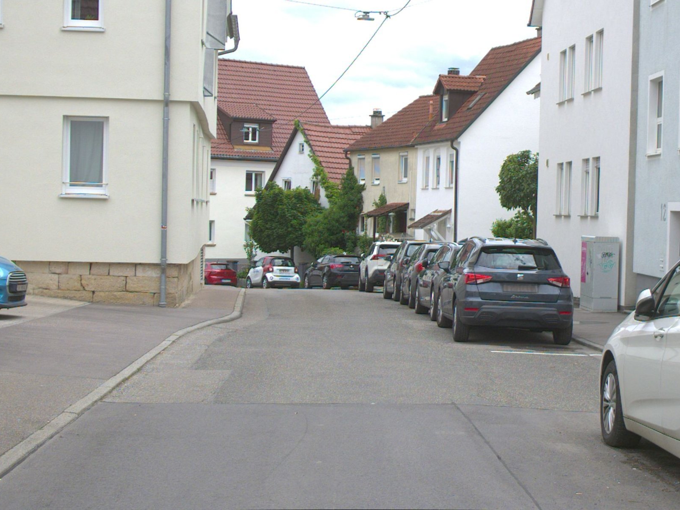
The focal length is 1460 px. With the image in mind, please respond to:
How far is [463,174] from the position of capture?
58323 mm

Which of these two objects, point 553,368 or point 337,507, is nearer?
point 337,507

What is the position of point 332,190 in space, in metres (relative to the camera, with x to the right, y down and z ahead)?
(-0.36, -3.24, 73.42)

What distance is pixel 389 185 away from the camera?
66411 mm

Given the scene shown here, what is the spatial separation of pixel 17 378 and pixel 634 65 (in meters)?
18.8

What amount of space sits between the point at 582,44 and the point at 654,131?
819 cm

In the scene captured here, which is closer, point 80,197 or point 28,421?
point 28,421

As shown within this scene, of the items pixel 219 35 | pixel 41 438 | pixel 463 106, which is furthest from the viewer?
pixel 463 106

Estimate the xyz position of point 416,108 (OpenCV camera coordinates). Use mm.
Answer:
(3661, -7022, 69994)

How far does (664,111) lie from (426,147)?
3597cm

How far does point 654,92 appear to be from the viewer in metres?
27.6

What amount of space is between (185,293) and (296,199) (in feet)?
145

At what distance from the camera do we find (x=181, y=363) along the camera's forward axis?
16.9 m

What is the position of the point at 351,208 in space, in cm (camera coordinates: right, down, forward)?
(53, -218, 6869)

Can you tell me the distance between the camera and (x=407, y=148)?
64.6 metres

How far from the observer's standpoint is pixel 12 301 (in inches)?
816

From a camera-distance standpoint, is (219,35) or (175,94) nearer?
(175,94)

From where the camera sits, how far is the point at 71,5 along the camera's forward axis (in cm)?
2651

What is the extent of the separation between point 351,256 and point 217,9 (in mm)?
28577

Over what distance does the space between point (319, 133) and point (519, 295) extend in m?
53.8

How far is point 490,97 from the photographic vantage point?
59311mm

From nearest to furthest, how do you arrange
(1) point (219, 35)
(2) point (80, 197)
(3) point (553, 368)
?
(3) point (553, 368)
(2) point (80, 197)
(1) point (219, 35)

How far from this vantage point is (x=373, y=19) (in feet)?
125
